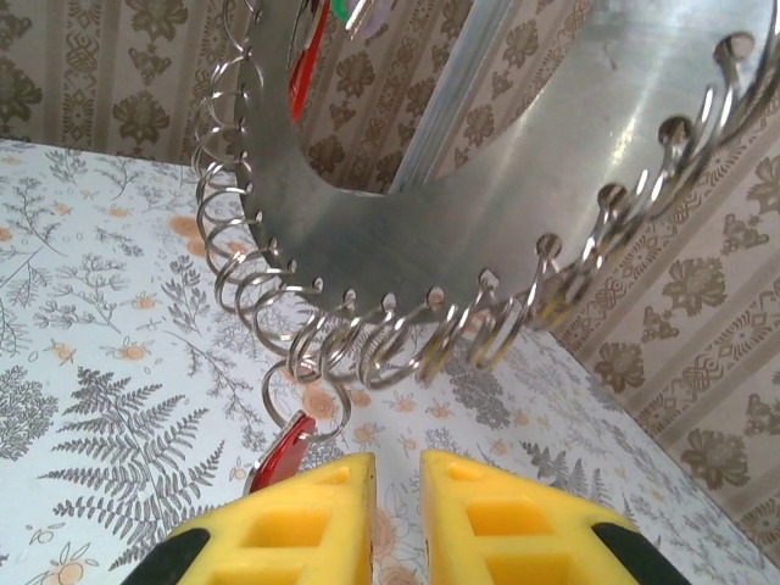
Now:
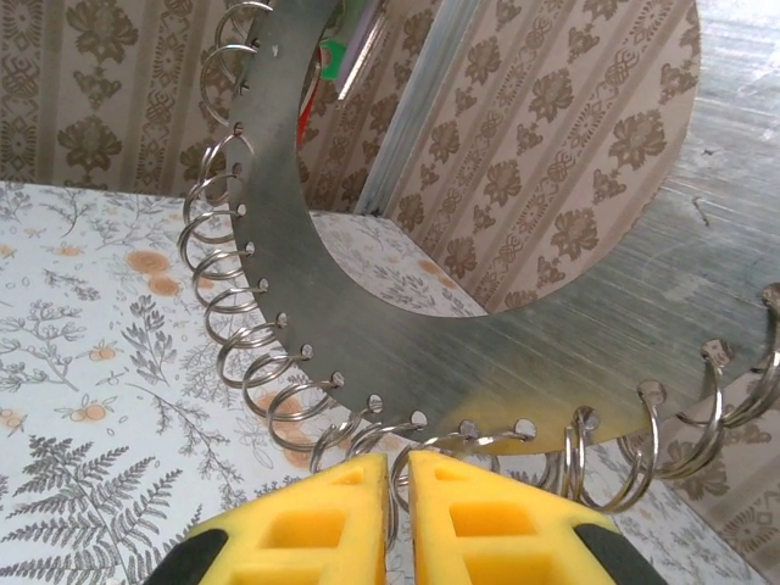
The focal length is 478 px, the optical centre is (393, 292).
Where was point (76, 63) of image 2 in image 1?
[131, 41]
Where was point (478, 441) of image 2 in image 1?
moved
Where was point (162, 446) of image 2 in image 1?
[192, 387]
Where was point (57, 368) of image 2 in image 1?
[104, 312]
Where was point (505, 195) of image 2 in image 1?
hidden
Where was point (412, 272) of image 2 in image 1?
hidden
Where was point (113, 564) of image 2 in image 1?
[145, 480]
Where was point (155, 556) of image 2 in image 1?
[180, 478]
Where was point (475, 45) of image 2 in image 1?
[514, 28]
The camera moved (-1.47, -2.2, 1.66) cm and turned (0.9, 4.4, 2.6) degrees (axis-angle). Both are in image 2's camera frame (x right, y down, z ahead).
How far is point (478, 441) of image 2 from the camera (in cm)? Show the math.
Match in image 1: it moved, so can't triangulate
Depth by eye ≈ 9.3 cm
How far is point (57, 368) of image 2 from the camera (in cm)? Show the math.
Match in image 1: (104, 312)
Lens distortion: small
Without the rotation = (104, 312) rotated by (-0.9, -4.4, -2.6) degrees = (52, 335)
Shift in y = 335 − 368 = -33 px
Pixels from centre = 335 − 292 = 43 px
Depth = (focal length × move down − pixels from centre × move ahead) / shift = (478 × (-2.2) − 43 × 1.66) / (-33) = (-1051.6 − 71.38) / (-33) = -1122.98 / (-33) = 34.0 cm
